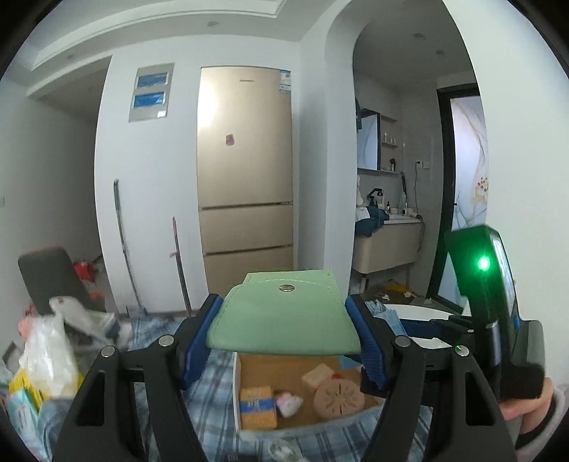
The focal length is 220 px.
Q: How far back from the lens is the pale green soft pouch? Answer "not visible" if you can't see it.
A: 4.3 inches
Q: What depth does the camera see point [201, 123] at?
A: 37.8 inches
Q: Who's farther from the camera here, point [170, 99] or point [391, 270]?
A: point [391, 270]
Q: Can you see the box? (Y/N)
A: Y
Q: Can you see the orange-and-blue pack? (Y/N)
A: Y
